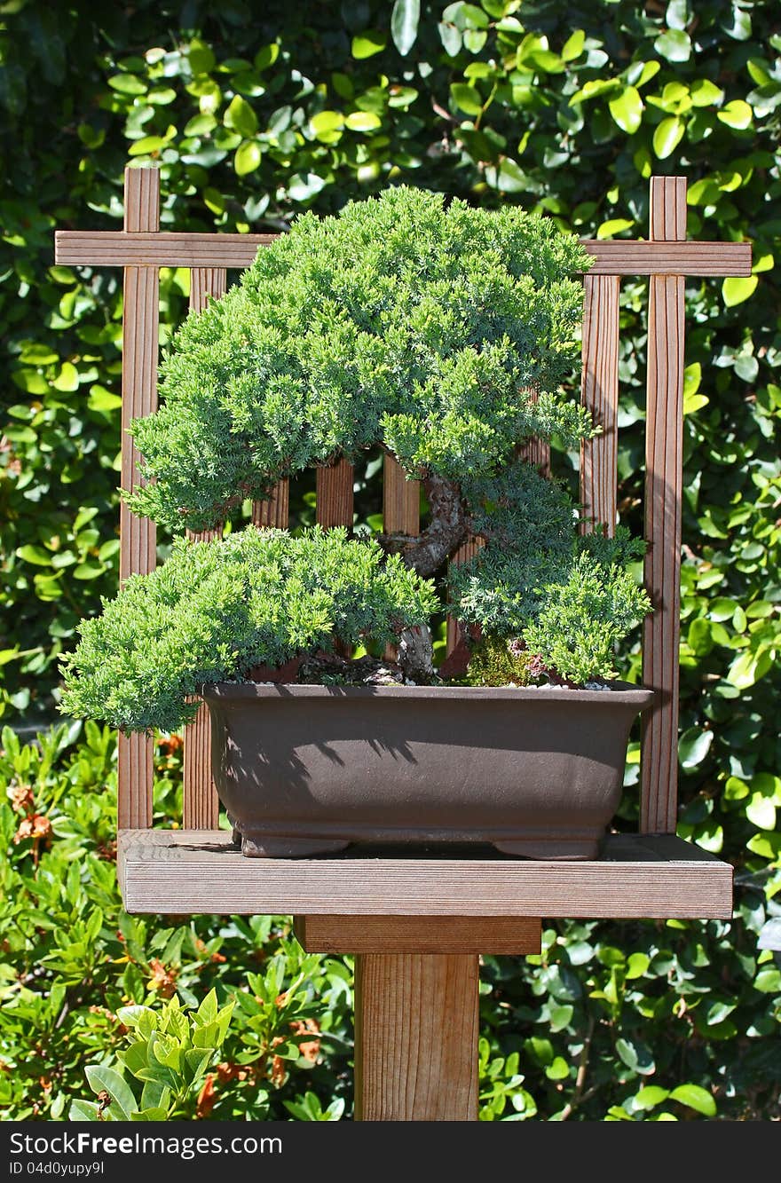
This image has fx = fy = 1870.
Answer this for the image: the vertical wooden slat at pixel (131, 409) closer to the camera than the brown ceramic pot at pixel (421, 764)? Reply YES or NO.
NO.
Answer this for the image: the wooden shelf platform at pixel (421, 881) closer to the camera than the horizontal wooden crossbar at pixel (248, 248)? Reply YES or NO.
YES.
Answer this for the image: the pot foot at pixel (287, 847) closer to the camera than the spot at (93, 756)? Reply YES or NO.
YES.
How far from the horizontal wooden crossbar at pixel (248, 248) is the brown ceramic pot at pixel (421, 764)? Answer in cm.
Approximately 48.5 centimeters.
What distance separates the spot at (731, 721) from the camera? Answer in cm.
Approximately 176.8 centimeters.
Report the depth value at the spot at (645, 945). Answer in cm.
Approximately 181.0 centimeters.
